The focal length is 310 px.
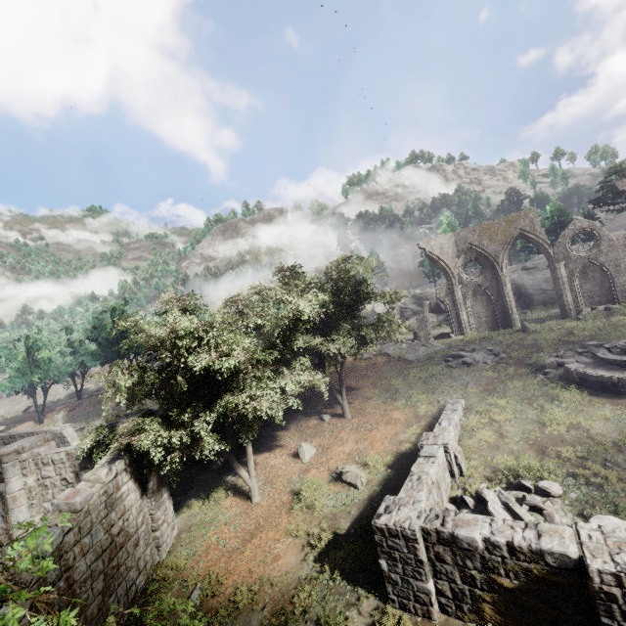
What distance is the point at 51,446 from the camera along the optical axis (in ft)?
44.7

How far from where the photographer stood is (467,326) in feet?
95.5

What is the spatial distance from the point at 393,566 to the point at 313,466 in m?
7.70

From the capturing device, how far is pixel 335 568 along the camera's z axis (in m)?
10.3

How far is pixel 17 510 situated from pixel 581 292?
3764 cm

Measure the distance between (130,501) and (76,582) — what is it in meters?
2.81

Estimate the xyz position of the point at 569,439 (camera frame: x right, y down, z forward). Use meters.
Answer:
(10.48, 5.17, 12.78)

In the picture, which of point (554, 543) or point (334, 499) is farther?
point (334, 499)

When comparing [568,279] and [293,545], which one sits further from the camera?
[568,279]

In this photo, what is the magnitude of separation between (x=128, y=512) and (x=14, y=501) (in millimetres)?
5318

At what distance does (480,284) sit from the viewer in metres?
28.8

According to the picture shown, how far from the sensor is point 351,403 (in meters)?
21.4

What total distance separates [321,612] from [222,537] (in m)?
5.57

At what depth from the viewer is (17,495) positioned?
501 inches

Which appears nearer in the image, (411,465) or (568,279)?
(411,465)

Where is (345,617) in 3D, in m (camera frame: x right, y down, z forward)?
(0.92, 8.57, 8.80)

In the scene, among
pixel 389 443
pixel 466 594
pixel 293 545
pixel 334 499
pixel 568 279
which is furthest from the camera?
pixel 568 279

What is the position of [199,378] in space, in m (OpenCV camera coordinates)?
(-4.78, 2.73, 13.13)

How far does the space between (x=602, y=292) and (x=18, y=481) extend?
38.2m

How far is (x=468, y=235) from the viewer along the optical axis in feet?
94.5

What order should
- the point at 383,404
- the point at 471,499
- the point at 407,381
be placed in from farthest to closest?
the point at 407,381
the point at 383,404
the point at 471,499

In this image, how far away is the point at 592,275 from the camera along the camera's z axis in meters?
25.3

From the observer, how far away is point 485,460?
13055mm
